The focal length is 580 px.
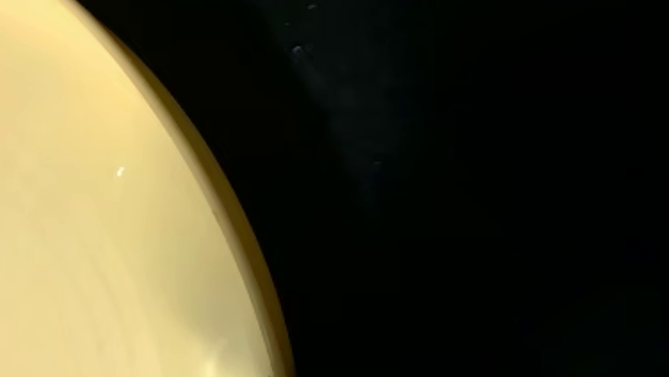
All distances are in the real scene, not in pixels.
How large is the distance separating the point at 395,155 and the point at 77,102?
0.06 m

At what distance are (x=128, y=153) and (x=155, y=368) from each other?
4.0 cm

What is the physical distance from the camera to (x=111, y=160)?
0.10 m

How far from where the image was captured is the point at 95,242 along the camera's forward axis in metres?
0.10

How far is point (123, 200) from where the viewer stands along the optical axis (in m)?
0.10

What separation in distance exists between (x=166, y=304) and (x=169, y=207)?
0.71 inches

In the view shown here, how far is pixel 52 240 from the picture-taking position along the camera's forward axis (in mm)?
108

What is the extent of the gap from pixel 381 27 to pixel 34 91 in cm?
6.6

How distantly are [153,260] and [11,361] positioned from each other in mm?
45

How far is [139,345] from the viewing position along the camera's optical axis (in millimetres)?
104

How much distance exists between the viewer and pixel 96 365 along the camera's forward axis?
108 mm

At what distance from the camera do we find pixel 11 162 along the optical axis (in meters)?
0.11

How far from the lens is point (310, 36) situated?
0.09 m

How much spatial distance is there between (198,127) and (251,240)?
0.071 ft

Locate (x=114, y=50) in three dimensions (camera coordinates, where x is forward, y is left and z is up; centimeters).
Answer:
(9.7, 3.8, 2.4)

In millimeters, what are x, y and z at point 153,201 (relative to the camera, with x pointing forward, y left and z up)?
(99, 32, -2)

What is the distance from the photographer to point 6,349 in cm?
11.5

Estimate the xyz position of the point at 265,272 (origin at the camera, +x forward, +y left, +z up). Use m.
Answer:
(0.095, 0.012, -0.014)

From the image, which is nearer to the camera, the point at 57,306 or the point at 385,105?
the point at 385,105
